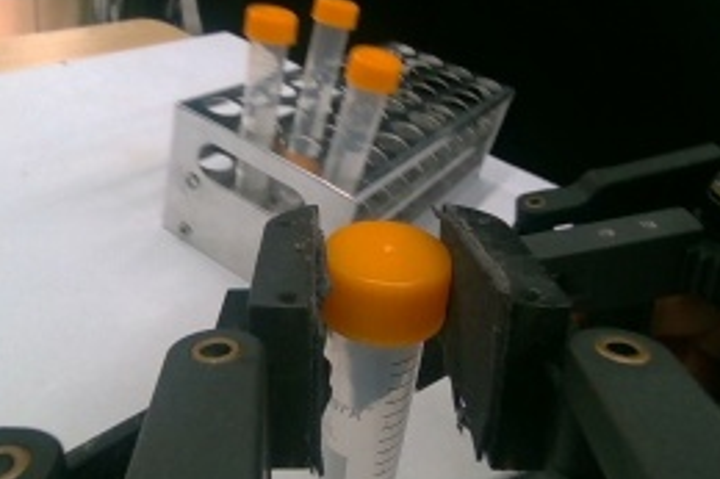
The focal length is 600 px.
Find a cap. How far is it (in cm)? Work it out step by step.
Pixel: (372, 62)
Edges: (347, 63), (401, 74)
Size in pixels = √((401 − 347)² + (74 − 63)²) = 55 px
Actual size ≈ 2.2 cm
Depth = focal length × actual size ÷ size in pixels = 600 × 2.2 ÷ 55 = 24.0 cm
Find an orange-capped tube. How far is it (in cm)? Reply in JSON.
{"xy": [389, 267], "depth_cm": 10.0}
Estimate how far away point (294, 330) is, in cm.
7.6
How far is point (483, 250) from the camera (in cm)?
9.1
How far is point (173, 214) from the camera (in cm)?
31.8
